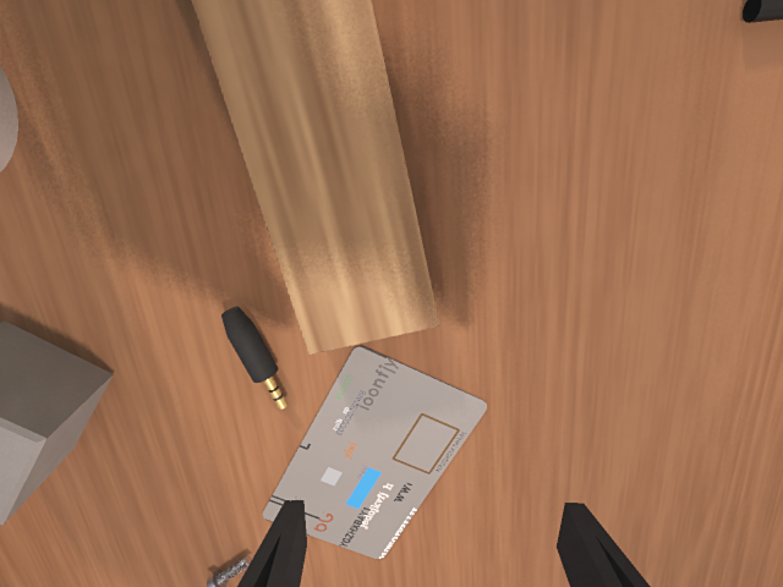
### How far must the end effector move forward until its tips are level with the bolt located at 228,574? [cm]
5.9 cm ahead.

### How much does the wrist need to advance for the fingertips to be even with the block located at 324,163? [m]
About 0.048 m, forward only.

